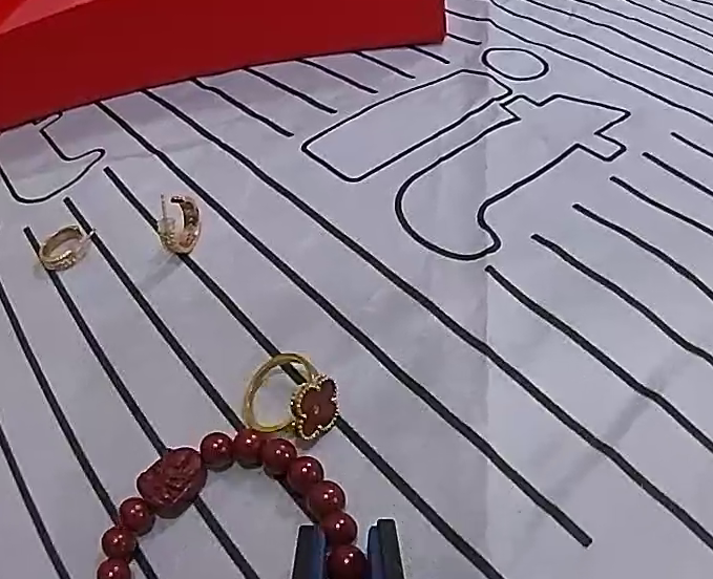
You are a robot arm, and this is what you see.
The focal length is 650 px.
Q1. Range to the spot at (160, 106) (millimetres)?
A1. 257 mm

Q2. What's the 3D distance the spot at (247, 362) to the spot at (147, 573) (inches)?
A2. 2.3 in

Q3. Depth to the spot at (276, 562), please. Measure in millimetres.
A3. 125 mm

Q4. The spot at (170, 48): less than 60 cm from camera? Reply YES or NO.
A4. YES

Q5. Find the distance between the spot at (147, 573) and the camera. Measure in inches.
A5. 5.0 in

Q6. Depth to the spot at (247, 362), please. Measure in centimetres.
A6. 16.2 cm

